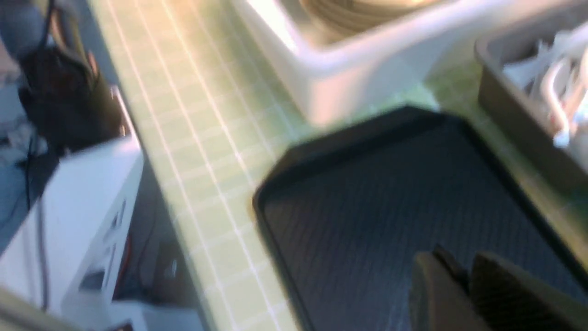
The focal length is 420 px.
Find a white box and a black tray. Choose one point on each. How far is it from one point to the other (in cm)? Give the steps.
White box: at (340, 78), depth ≈ 47.5 cm
Black tray: at (367, 197), depth ≈ 50.5 cm
Offset across the image ≈ 14.1 cm
Depth offset = 50.5 − 47.5 = 3.0 cm
Distance = √(offset across the image² + depth offset²) = √(14.1² + 3.0²) = 14.4 cm
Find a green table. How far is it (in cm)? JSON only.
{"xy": [192, 133], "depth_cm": 55.0}
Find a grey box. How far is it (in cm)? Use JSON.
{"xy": [514, 110], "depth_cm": 49.8}
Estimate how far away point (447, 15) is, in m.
0.46
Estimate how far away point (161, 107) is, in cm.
57.1
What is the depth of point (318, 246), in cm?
47.4
